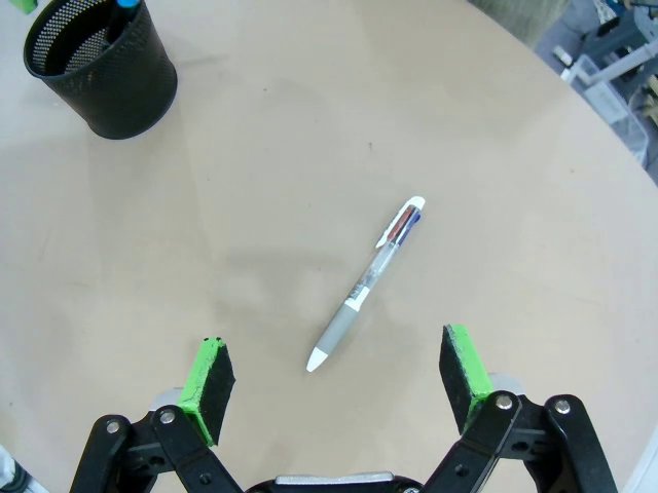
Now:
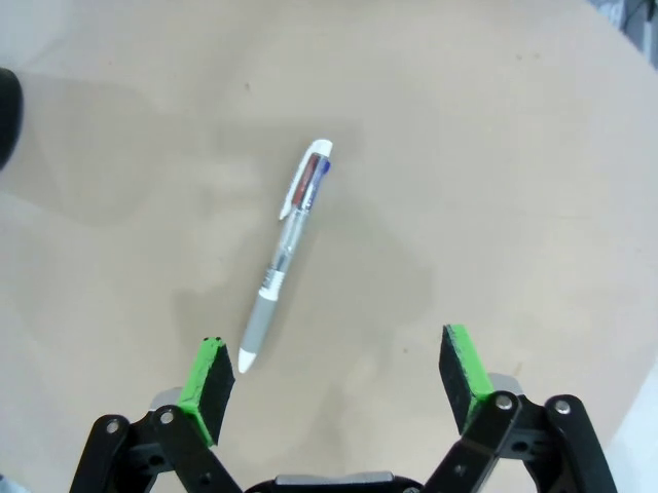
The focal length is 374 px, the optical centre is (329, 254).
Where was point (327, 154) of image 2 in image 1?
[420, 208]
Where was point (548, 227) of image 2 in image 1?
[568, 305]
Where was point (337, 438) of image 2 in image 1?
[371, 459]
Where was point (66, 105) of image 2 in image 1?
[221, 108]
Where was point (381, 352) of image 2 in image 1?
[428, 381]
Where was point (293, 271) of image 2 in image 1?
[375, 293]
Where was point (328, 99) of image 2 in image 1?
[426, 170]
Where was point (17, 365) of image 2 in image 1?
[74, 312]
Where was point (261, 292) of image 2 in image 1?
[347, 301]
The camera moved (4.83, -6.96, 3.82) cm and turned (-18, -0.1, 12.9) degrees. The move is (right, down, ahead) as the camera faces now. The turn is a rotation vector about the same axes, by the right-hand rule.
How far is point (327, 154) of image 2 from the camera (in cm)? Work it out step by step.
In image 1: (420, 208)
Lens distortion: small
With the camera's turn undone = (420, 208) rotated by (18, 0.1, -12.9) degrees = (402, 58)
Parallax in y = 58 - 154 = -96 px
Pixels from centre = 58 - 254 = -196 px
Depth = (focal length · move down - pixels from centre · move ahead) / parallax = (374 · (-6.96) - (-196) · 3.82) / (-96) = (-2603.04 - (-748.72)) / (-96) = -1854.32 / (-96) = 19.3 cm
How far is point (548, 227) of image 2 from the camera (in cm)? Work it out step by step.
In image 1: (568, 305)
Lens distortion: too large to triangulate
Estimated depth ≈ 23.0 cm
